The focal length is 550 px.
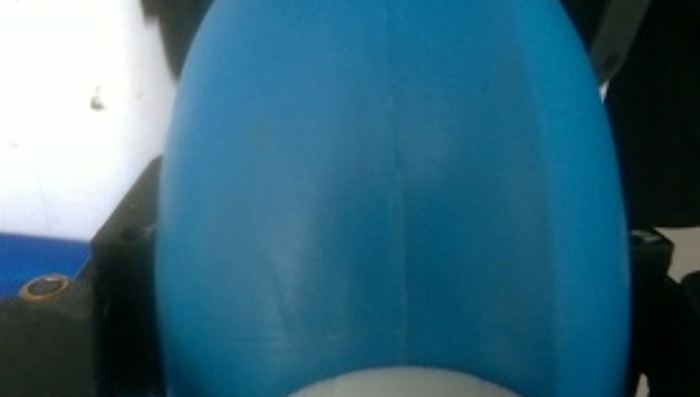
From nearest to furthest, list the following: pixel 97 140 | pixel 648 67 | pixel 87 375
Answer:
pixel 87 375 < pixel 97 140 < pixel 648 67

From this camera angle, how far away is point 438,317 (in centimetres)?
6.4

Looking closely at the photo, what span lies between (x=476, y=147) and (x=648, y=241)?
0.121ft

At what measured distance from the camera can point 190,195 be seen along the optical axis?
6.8 cm

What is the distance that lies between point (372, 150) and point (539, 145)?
0.02 metres

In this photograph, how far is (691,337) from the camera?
0.07 meters

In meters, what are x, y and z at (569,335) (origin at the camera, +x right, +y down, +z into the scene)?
(0.025, 0.015, 0.066)

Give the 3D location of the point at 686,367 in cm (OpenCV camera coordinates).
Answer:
(4.2, 2.1, 7.4)

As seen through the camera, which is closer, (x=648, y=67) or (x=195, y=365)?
(x=195, y=365)

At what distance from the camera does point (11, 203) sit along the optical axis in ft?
1.00

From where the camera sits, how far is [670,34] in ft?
1.13

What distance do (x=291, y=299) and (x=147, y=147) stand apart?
0.821 ft

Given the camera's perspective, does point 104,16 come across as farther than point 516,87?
Yes

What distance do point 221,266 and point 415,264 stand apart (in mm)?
23

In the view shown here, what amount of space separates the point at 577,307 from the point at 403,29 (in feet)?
0.13

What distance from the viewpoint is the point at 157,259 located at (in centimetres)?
7.3

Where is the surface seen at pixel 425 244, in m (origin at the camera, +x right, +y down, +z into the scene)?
(0.009, 0.005, 0.065)

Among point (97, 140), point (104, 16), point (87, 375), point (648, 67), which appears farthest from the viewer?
point (648, 67)

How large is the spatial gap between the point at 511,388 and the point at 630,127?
35.5cm

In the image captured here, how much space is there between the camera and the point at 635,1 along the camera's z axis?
9.3 centimetres

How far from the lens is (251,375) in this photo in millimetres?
64

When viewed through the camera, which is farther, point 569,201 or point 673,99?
point 673,99

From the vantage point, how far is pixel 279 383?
0.06 meters
